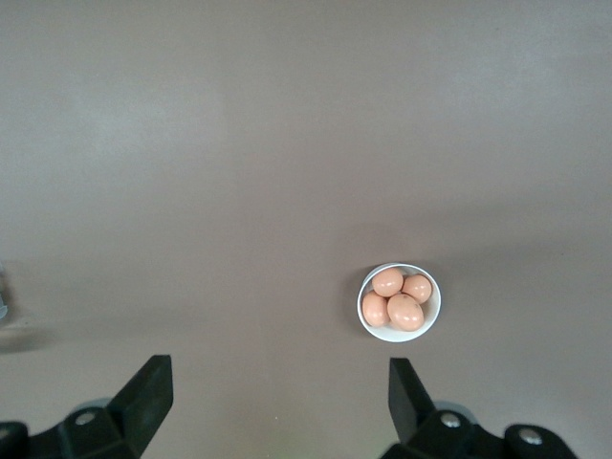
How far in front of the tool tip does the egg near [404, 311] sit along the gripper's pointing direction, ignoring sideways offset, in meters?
0.325 m.
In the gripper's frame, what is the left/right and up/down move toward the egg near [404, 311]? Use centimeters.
Right by 14.4 cm, down by 8.7 cm.
